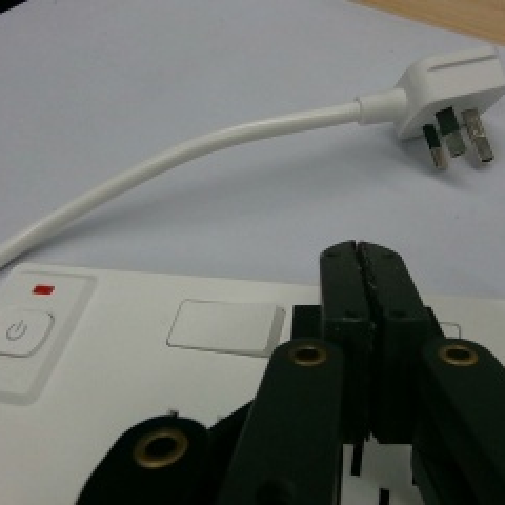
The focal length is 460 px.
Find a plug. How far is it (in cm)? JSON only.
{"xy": [453, 85], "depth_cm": 15.6}
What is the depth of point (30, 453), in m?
0.106
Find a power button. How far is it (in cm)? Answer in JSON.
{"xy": [17, 329], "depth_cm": 12.5}
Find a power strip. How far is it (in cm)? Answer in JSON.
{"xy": [102, 348], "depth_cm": 12.0}
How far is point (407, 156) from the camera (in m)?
0.184
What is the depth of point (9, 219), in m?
0.193
